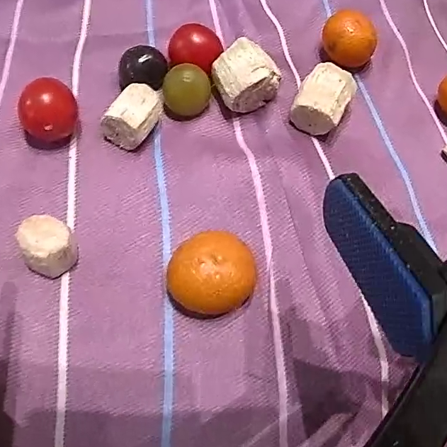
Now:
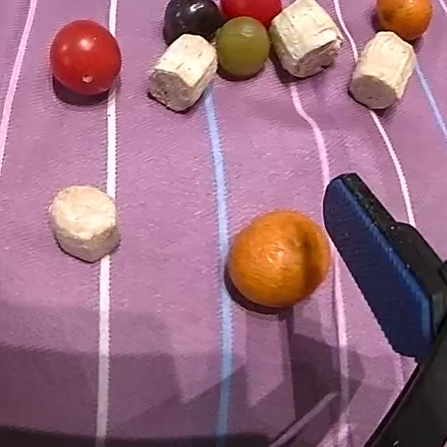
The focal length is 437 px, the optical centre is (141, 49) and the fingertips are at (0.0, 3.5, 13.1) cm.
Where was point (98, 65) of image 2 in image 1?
[56, 115]
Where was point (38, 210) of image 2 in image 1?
[10, 237]
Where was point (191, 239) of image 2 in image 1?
[138, 258]
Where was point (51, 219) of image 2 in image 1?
[17, 243]
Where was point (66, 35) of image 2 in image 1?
[29, 92]
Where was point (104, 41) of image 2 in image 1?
[62, 94]
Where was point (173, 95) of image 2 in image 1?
[123, 137]
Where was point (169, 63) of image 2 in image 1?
[116, 110]
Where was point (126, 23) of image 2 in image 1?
[87, 77]
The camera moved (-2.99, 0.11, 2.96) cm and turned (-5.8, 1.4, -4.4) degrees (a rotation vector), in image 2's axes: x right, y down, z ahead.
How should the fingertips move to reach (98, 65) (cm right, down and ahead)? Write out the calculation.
Same point in image 1: (56, 115)
Lens distortion: small
With the camera's turn undone = (56, 115) rotated by (5.8, -1.4, 4.4) degrees = (43, 63)
Parallax in x = 43 - 98 = -55 px
Pixels from centre = 43 - 141 = -98 px
Depth = (focal length × move right - pixels from centre × move ahead) / parallax = (437 × (-2.99) - (-98) × 2.96) / (-55) = (-1306.63 - (-290.08)) / (-55) = -1016.55 / (-55) = 18.5 cm
Right of the camera = (x - centre x) × depth / focal length = (98 - 141) × 18.5 / 437 = -1.8 cm
Down from the camera = (y - centre y) × depth / focal length = (65 - 49) × 18.5 / 437 = 0.7 cm
Offset = (right, down, depth) - fingertips = (-1.8, 0.7, 18.5) - (0.0, 3.5, 13.1) = (-1.8, -2.8, 5.4) cm
Is that point where the fingertips would close? no
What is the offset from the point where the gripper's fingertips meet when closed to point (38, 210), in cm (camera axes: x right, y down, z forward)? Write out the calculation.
Same point in image 1: (10, 237)
Lens distortion: too large to triangulate
Depth by eye ≈ 15.1 cm
Right of the camera ≈ -3.8 cm
Down from the camera ≈ 5.9 cm
Offset = (right, down, depth) - fingertips = (-3.8, 5.9, 15.1) - (0.0, 3.5, 13.1) = (-3.8, 2.4, 2.0) cm
Is that point where the fingertips would close? no
